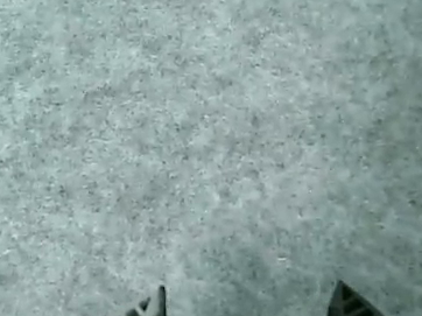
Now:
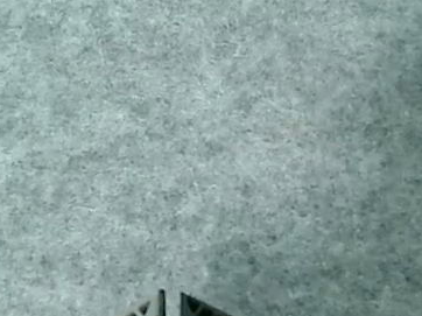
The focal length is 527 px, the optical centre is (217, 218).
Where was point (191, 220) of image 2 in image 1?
[203, 150]
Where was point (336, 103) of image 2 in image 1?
[342, 36]
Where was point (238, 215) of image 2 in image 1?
[247, 144]
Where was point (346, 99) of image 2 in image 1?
[352, 33]
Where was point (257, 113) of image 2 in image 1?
[265, 48]
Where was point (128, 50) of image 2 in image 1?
out of view
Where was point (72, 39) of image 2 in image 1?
out of view
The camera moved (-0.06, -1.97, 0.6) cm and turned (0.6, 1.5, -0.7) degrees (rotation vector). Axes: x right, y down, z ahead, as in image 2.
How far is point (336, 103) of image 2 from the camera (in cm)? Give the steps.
In image 1: (342, 36)
Lens distortion: small
With the camera's turn undone = (342, 36) rotated by (-0.6, -1.5, 0.7) degrees = (329, 45)
Shift in y = 45 - 103 = -58 px
Pixels from centre = 45 - 218 = -173 px
Depth = (focal length * move down - pixels from centre * move ahead) / shift = (527 * (-1.97) - (-173) * 0.6) / (-58) = (-1038.19 - (-103.8)) / (-58) = -934.39 / (-58) = 16.1 cm
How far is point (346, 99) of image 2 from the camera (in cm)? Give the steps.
In image 1: (352, 33)
Lens distortion: small
With the camera's turn undone = (352, 33) rotated by (-0.6, -1.5, 0.7) degrees = (339, 42)
Shift in y = 42 - 99 = -57 px
Pixels from centre = 42 - 218 = -176 px
Depth = (focal length * move down - pixels from centre * move ahead) / shift = (527 * (-1.97) - (-176) * 0.6) / (-57) = (-1038.19 - (-105.6)) / (-57) = -932.59 / (-57) = 16.4 cm
